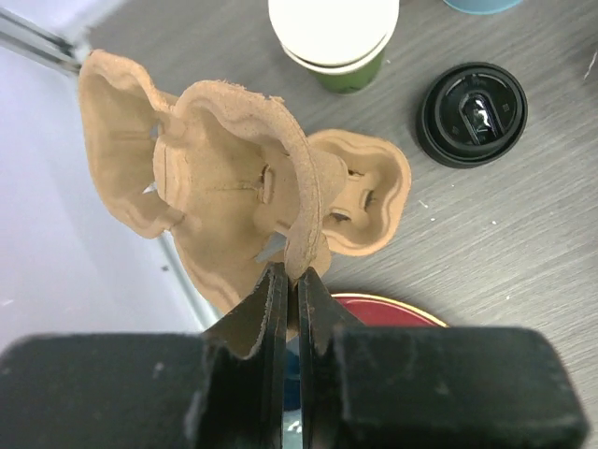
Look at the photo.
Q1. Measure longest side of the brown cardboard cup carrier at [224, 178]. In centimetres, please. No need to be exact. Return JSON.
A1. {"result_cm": 24}

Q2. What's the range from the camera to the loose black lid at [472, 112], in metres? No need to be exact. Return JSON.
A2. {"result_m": 0.31}

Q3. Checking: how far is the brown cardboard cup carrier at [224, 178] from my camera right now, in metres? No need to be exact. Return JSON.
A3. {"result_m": 0.19}

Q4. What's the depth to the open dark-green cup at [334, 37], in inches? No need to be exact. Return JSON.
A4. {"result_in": 10}

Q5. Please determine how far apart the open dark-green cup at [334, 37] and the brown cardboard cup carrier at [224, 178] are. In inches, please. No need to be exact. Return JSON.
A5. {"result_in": 5}

